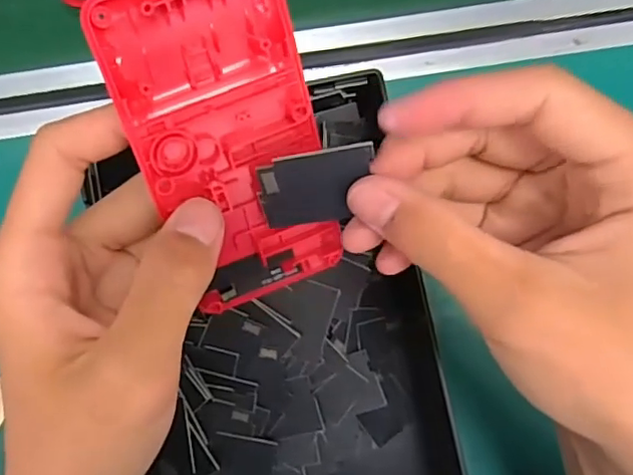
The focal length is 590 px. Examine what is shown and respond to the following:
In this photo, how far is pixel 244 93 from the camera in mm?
193

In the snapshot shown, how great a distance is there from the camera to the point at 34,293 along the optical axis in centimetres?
17.4

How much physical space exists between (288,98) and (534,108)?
0.246ft

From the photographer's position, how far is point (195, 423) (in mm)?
302

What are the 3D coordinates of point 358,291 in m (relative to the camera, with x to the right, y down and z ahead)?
(0.020, 0.028, 0.317)

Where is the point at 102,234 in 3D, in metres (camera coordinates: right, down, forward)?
(-0.079, -0.001, 0.206)

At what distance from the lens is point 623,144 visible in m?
0.185

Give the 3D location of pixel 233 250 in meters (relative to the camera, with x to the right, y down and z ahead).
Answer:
(-0.031, 0.005, 0.213)

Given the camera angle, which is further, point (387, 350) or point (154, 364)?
point (387, 350)

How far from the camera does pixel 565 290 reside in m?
0.182

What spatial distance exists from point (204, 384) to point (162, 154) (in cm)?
14.9

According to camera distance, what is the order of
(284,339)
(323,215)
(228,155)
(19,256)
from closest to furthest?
(19,256)
(228,155)
(323,215)
(284,339)

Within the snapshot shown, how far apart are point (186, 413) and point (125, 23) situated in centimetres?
20.2

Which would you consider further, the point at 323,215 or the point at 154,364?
the point at 323,215

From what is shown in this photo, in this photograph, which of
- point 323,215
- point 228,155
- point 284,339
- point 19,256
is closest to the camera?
point 19,256

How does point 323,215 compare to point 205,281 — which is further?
point 323,215

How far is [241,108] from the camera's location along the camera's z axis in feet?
0.635

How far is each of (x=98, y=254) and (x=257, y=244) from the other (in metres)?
0.059

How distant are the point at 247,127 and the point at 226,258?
0.049m

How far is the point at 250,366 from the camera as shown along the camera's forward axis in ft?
1.009

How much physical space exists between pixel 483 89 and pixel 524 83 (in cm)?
1.1

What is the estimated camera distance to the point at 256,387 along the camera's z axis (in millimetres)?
310

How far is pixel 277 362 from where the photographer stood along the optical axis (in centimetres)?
30.8
